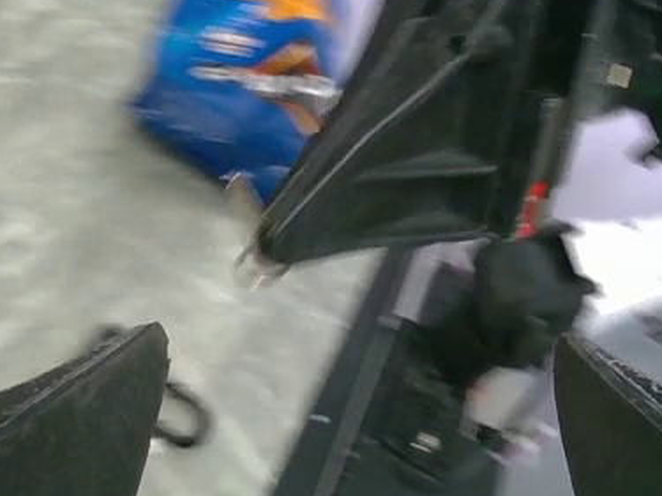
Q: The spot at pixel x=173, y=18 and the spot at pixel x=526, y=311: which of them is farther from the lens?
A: The spot at pixel x=173, y=18.
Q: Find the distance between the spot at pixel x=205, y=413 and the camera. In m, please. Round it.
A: 0.42 m.
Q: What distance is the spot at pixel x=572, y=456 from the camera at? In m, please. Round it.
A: 0.13 m.
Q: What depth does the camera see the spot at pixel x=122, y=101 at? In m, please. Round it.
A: 0.52 m.
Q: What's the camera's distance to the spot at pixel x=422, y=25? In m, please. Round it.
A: 0.20 m.
